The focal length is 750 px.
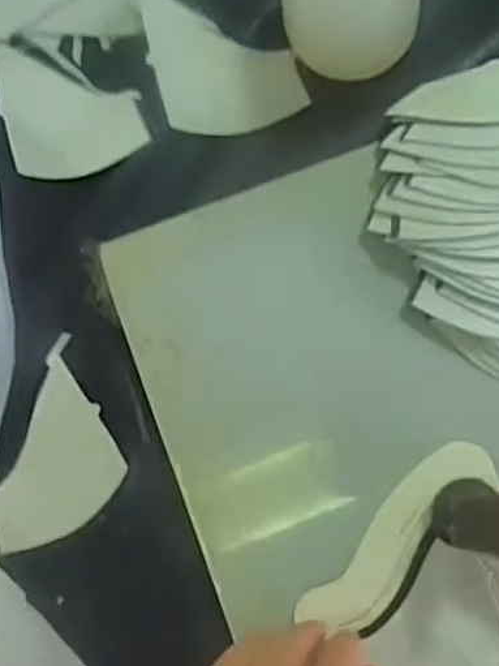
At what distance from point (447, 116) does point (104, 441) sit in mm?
219

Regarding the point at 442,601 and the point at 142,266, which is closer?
the point at 442,601

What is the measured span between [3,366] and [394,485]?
19.0 cm

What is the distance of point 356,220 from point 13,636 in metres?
0.234

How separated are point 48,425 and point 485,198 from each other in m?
0.227

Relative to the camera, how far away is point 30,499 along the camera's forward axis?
361mm

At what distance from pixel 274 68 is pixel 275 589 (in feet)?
0.830

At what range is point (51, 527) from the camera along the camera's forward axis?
35.8cm

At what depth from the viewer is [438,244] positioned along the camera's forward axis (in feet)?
1.058

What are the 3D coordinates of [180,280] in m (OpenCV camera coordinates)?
(-0.031, -0.022, 0.352)

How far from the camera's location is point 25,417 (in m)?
0.369

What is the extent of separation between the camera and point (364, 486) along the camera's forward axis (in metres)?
0.325

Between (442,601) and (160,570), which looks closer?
(442,601)

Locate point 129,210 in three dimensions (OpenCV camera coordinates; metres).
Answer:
(-0.058, -0.058, 0.385)

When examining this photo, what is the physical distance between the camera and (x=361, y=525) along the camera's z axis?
0.321 m

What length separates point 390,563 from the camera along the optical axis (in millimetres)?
316

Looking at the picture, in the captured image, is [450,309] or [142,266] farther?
[142,266]

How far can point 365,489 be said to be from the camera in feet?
1.065

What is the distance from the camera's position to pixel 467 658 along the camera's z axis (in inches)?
12.03

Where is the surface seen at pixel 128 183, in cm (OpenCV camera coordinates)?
(-5.8, -7.2, 38.7)

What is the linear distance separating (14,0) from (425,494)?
31.6 centimetres
